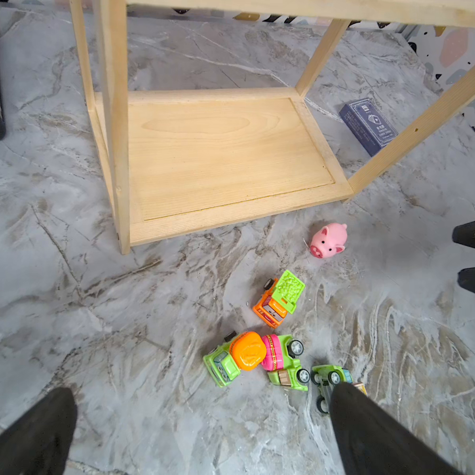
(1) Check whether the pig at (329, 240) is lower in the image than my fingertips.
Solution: No.
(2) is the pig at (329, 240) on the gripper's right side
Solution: Yes.
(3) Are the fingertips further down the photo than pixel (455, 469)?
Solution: No.
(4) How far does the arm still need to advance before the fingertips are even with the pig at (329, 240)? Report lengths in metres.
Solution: Around 0.213 m to go.
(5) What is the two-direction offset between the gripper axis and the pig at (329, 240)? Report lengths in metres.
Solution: Move the gripper 0.146 m right and 0.043 m down.
